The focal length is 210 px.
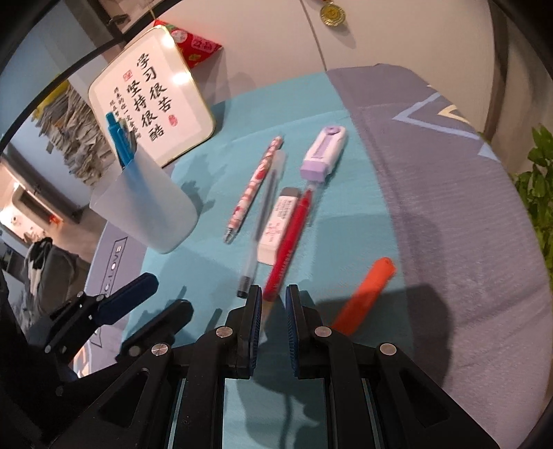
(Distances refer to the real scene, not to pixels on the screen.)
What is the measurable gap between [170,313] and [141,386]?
0.205 ft

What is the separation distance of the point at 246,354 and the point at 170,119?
33.4 centimetres

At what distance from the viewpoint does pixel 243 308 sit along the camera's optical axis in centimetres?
9.8

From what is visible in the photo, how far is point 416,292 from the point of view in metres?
0.107

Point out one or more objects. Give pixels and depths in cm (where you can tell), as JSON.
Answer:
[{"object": "framed calligraphy board", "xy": [152, 104], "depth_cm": 24.8}, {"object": "clear pen", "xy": [259, 225]}, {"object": "orange marker", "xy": [366, 294], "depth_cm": 11.1}, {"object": "floral pen", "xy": [254, 187], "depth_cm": 19.1}, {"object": "frosted cup", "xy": [145, 207], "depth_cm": 15.6}, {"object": "red pen", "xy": [289, 238], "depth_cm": 15.1}]

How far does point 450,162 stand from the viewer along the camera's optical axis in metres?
0.135

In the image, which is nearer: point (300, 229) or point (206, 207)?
point (300, 229)

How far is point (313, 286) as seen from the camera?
0.135 m

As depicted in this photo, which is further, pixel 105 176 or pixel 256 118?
pixel 256 118

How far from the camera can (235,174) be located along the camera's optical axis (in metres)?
0.223

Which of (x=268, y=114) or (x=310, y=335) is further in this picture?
(x=268, y=114)

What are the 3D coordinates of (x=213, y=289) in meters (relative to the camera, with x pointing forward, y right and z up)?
(0.161, -0.048, -0.043)

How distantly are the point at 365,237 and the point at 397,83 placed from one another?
0.270m

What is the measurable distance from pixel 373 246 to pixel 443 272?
5.3cm

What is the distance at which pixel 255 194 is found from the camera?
0.196m

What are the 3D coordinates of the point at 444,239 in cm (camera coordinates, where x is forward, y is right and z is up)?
(11.3, 11.8, -0.3)

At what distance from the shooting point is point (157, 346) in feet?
0.214

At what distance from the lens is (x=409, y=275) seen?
11.4cm
